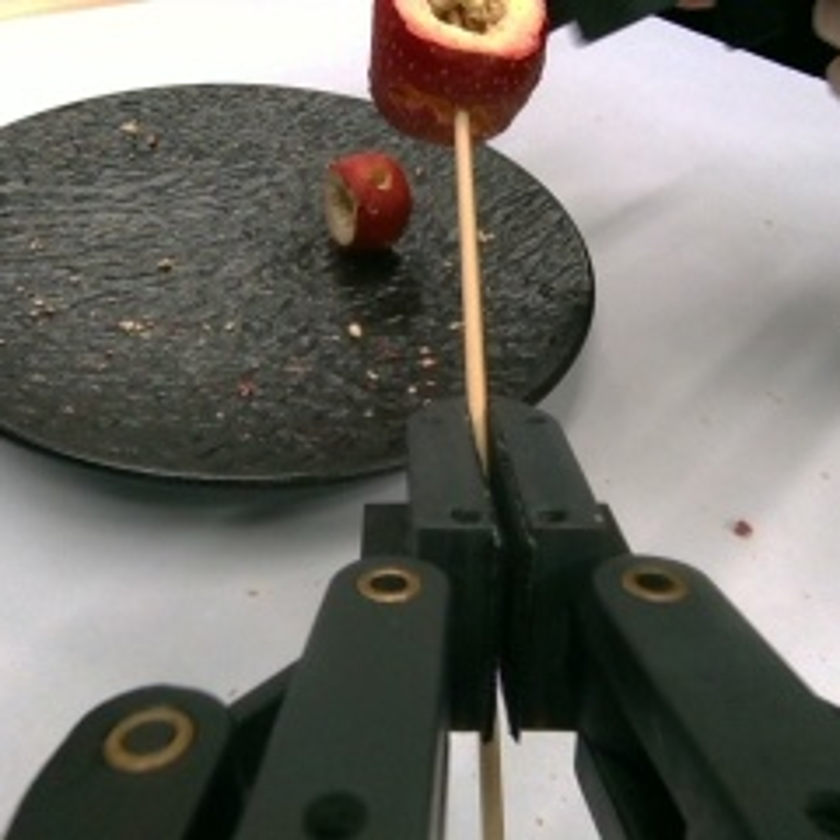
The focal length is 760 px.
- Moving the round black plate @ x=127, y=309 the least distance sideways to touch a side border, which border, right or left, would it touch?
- Left.
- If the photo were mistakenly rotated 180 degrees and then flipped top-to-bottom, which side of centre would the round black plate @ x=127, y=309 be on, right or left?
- Right.
